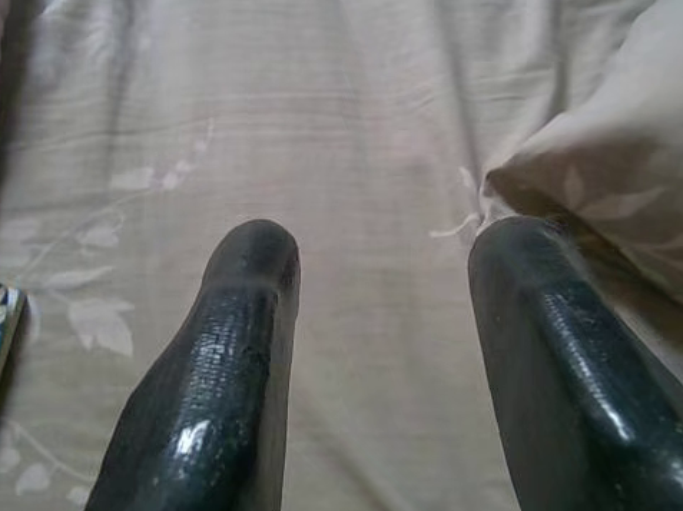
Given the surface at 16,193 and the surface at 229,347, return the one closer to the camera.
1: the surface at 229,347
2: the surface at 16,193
1

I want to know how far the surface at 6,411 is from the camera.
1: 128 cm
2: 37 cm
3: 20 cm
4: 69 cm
3

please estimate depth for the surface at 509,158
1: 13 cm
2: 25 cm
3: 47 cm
2

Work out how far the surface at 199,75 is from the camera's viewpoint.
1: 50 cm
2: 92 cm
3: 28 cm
3

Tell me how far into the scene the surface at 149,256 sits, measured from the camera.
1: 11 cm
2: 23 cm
2

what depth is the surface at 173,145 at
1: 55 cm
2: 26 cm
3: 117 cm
2

